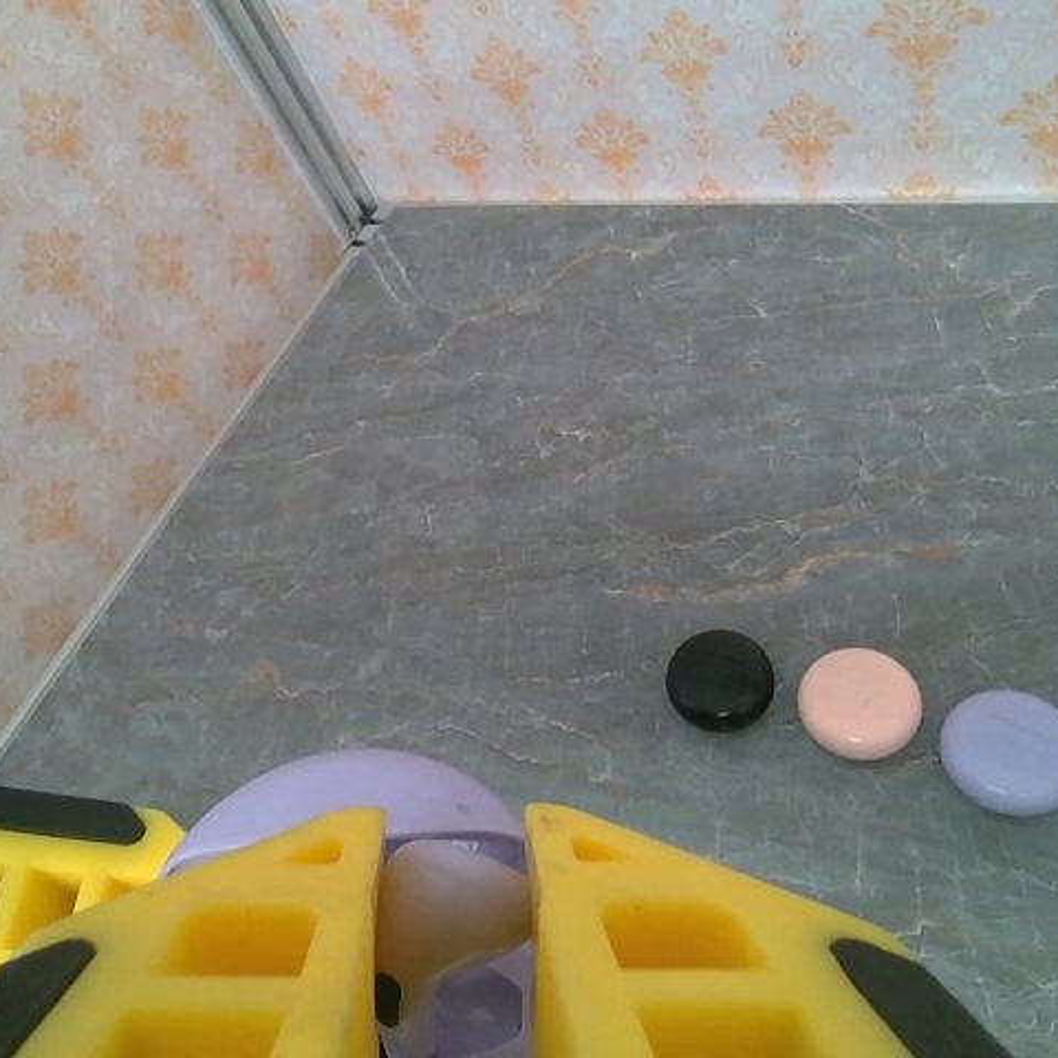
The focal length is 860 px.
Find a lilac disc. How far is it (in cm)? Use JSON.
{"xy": [1010, 748], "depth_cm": 33.5}
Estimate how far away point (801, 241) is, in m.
0.562
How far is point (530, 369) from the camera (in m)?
0.596
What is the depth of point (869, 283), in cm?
52.0
